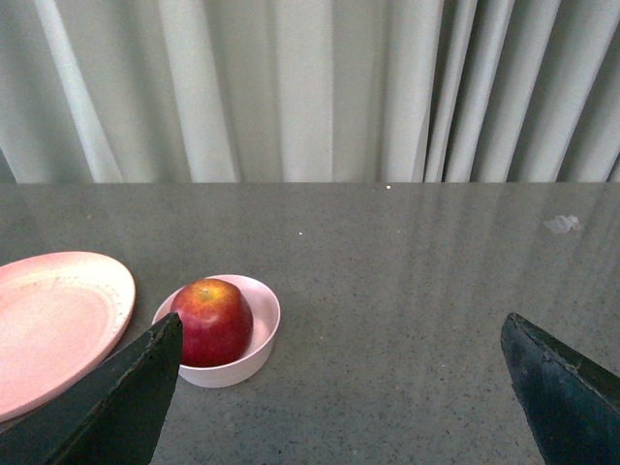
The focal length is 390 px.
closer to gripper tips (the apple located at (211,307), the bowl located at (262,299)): The apple.
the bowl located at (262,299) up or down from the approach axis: Down.
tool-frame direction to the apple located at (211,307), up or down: Down.
